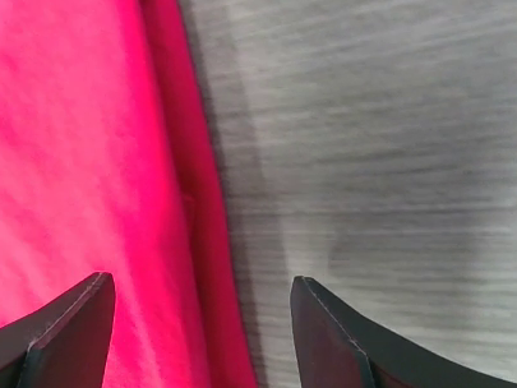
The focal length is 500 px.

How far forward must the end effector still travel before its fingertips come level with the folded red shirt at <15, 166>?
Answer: Approx. 5.4 centimetres.
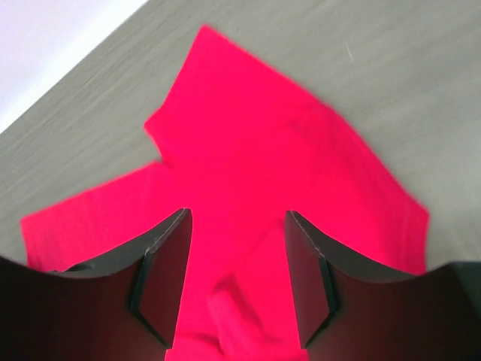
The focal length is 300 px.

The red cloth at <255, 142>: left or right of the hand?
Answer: right
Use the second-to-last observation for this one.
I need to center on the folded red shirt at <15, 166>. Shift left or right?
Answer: left
